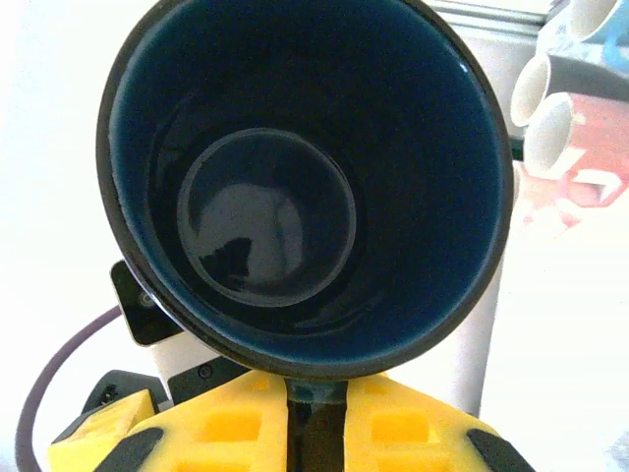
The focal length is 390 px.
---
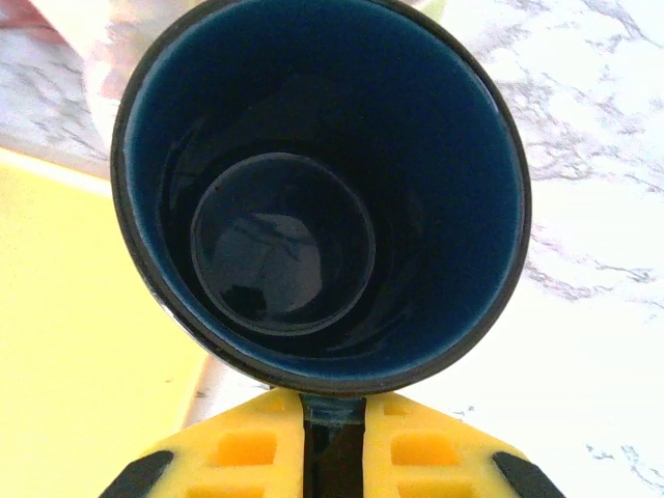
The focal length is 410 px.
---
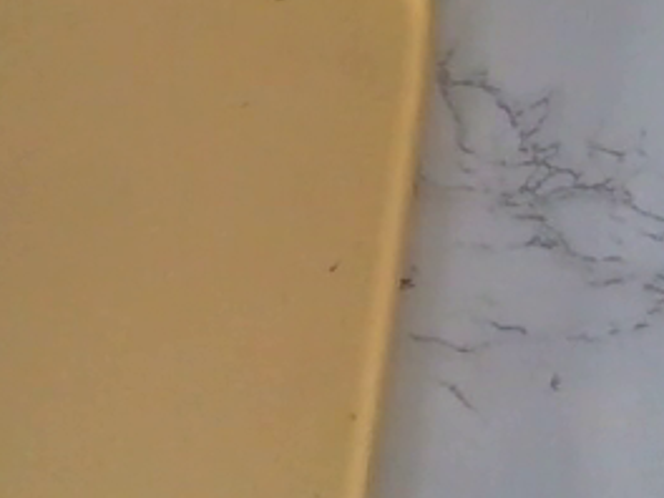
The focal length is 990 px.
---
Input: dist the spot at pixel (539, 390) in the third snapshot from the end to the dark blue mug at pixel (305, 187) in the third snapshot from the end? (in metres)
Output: Around 0.538 metres
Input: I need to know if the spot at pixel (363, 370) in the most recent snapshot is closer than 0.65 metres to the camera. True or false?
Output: True
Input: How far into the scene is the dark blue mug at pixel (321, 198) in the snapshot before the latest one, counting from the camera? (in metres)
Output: Around 0.145 metres
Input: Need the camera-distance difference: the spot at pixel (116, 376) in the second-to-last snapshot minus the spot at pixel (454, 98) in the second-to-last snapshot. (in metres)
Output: Around 0.131 metres
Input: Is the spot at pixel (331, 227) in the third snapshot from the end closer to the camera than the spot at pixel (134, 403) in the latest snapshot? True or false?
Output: True
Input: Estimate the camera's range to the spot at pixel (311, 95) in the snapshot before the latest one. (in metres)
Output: Around 0.117 metres
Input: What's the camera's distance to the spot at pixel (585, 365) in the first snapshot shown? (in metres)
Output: Around 0.444 metres
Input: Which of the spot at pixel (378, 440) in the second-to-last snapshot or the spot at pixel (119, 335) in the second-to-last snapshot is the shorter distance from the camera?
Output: The spot at pixel (378, 440) in the second-to-last snapshot
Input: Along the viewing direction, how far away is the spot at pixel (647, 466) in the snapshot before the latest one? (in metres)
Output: Around 0.219 metres
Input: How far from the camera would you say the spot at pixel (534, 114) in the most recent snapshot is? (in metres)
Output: Around 0.263 metres
